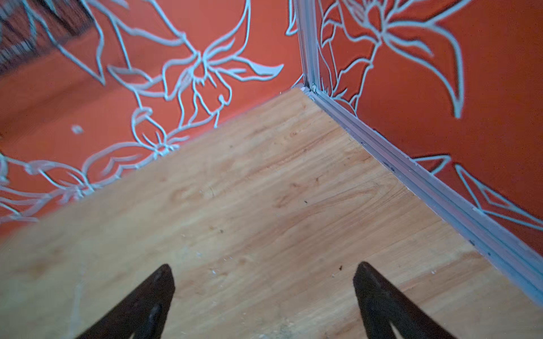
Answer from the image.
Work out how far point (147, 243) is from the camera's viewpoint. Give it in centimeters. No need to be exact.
about 35 centimeters
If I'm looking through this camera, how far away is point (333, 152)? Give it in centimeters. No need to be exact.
about 35 centimeters
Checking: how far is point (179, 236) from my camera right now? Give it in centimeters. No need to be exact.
about 34 centimeters
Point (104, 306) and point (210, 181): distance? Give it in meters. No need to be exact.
about 0.25 meters
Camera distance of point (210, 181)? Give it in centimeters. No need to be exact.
about 40 centimeters
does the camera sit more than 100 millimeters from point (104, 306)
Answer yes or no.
yes
